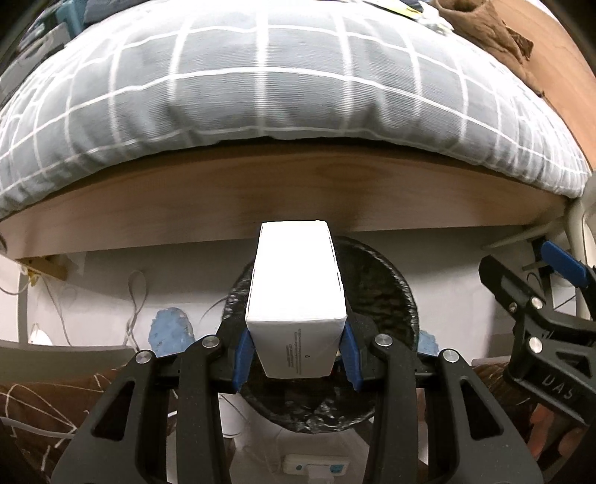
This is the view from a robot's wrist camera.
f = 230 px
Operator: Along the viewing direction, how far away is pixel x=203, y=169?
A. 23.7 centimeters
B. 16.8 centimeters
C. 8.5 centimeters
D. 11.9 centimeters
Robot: B
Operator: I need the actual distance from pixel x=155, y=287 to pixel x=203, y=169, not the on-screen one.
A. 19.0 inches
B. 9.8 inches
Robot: A
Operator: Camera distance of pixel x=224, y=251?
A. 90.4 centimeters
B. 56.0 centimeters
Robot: B
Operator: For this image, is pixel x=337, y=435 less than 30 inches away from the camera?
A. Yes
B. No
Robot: A
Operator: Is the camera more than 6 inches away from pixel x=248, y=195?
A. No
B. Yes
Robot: B
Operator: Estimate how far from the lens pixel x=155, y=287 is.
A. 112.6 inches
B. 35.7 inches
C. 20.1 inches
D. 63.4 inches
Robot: C
